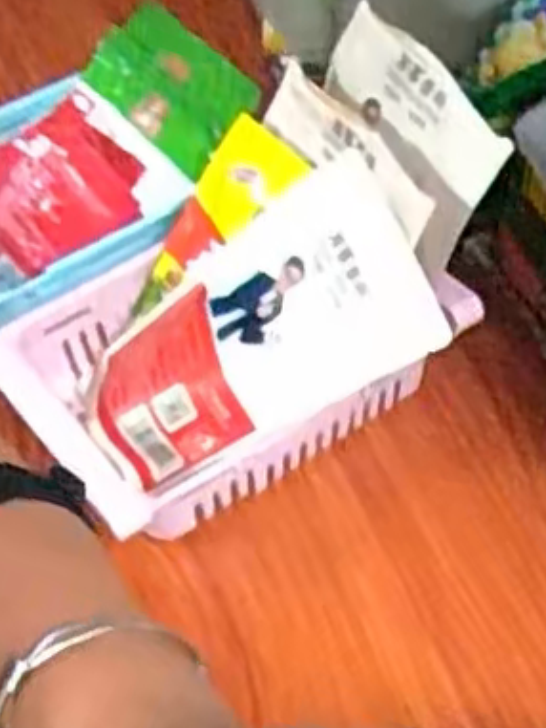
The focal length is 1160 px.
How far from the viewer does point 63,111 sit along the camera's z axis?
762 millimetres

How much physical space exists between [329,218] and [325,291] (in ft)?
0.12

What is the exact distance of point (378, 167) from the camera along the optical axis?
0.58 metres

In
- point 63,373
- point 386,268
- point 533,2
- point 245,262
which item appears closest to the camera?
point 386,268

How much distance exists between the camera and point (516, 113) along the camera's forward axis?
2.140ft

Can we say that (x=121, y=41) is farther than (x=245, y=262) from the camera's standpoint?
Yes

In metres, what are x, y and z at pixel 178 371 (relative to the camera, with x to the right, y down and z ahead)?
(-0.049, 0.004, 0.612)

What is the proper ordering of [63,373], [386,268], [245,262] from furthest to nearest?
[63,373] > [245,262] > [386,268]

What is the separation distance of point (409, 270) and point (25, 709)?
348mm

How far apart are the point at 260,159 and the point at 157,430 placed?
0.515 ft

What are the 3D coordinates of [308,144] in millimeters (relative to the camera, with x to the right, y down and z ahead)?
(19, -116, 622)

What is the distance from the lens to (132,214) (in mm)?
707

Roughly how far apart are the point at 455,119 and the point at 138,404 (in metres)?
0.22

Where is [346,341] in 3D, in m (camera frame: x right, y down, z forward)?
(0.036, -0.011, 0.570)

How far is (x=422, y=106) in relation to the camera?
59.3 cm

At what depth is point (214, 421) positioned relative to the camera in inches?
23.68

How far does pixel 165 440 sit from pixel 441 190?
192mm

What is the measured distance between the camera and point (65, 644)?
0.27m

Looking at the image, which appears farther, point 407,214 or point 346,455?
point 346,455

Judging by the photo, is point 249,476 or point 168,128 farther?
point 168,128

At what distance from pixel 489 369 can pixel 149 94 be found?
11.04 inches

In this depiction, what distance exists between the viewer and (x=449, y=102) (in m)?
0.58

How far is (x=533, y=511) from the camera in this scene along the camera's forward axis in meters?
0.63
